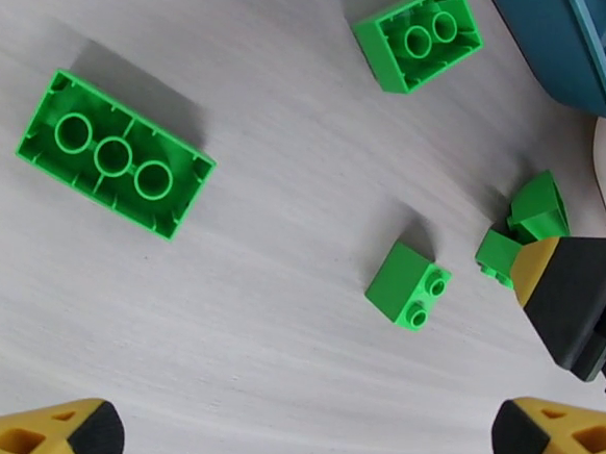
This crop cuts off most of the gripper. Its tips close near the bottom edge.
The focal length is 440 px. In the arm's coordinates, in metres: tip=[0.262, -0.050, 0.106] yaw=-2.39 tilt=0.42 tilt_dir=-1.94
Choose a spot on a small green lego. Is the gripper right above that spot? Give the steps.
Small green lego: at (405, 288)
Where the gripper would land: (205, 278)
Gap right in the picture ≈ 0.085 m
Gap up in the picture ≈ -0.010 m
Picture right, in the arm's axes = (cos(yaw), sin(yaw)) = (cos(-2.39), sin(-2.39)) = (-0.731, -0.683)
Picture up, in the arm's axes = (-sin(yaw), cos(yaw)) = (0.683, -0.731)
Move = gap right · picture right + gap up · picture up = 0.085 · (-0.731, -0.683) + (-0.010) · (0.683, -0.731) = (-0.069, -0.051) m
New position = tip + move = (0.262, -0.050) + (-0.069, -0.051) = (0.193, -0.101) m
Distance to move = √((-0.069)² + (-0.051)²) = 0.086 m
Lined up (within 0.02 m)? 0.086 ≥ 0.02, so no
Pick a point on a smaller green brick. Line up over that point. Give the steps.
Smaller green brick: at (498, 251)
Where the gripper would land: (205, 278)
Gap right in the picture ≈ 0.156 m
Gap up in the picture ≈ -0.005 m (measured in the arm's xy plane; from this camera angle, the point appears above the landing spot)
Picture right, in the arm's axes = (cos(yaw), sin(yaw)) = (cos(-2.39), sin(-2.39)) = (-0.731, -0.683)
Picture up, in the arm's axes = (-sin(yaw), cos(yaw)) = (0.683, -0.731)
Move = gap right · picture right + gap up · picture up = 0.156 · (-0.731, -0.683) + (-0.005) · (0.683, -0.731) = (-0.117, -0.103) m
New position = tip + move = (0.262, -0.050) + (-0.117, -0.103) = (0.145, -0.153) m
Distance to move = √((-0.117)² + (-0.103)²) = 0.156 m
Already lined up (within 0.02 m)? 0.156 ≥ 0.02, so no
